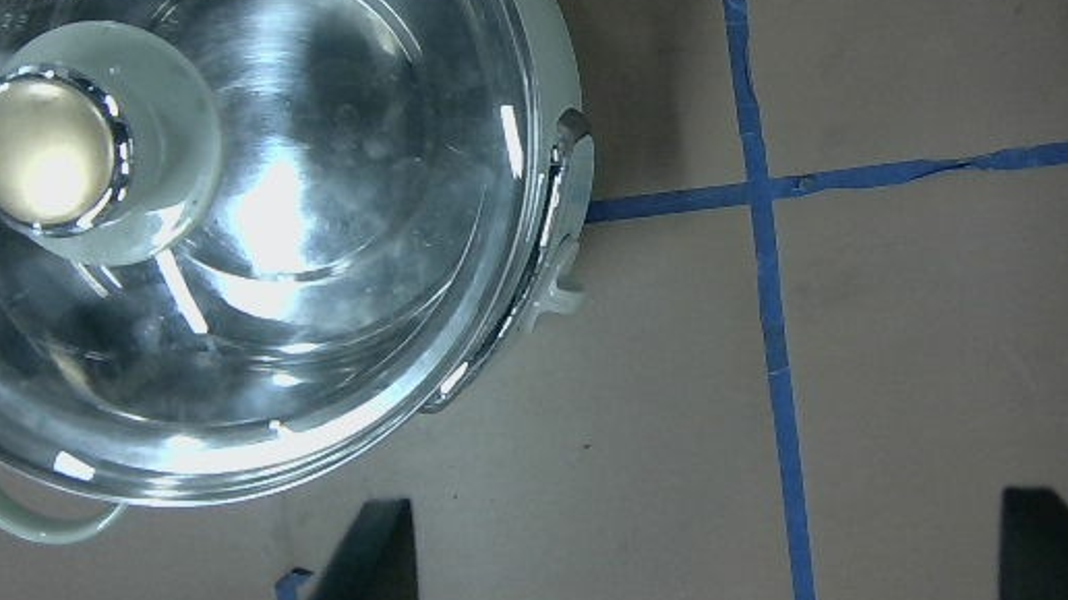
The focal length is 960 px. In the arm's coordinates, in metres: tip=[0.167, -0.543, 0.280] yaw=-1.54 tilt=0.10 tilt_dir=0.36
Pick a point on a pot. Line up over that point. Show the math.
Pot: pixel (282, 145)
Where the gripper would land: (678, 283)
Offset right in the image ≈ -0.140 m
Offset up in the image ≈ 0.065 m
Image right, in the arm's axes = (cos(yaw), sin(yaw)) = (cos(-1.54), sin(-1.54)) = (0.031, -1.000)
Image up, in the arm's axes = (-sin(yaw), cos(yaw)) = (1.000, 0.031)
Move = offset right × image right + offset up × image up = -0.140 × (0.031, -1.000) + 0.065 × (1.000, 0.031) = (0.061, 0.142) m
Goal = tip + move = (0.167, -0.543) + (0.061, 0.142) = (0.228, -0.401) m
Length of the move = √(0.061² + 0.142²) = 0.155 m
Lined up to begin with (within 0.02 m)? 0.155 ≥ 0.02, so no
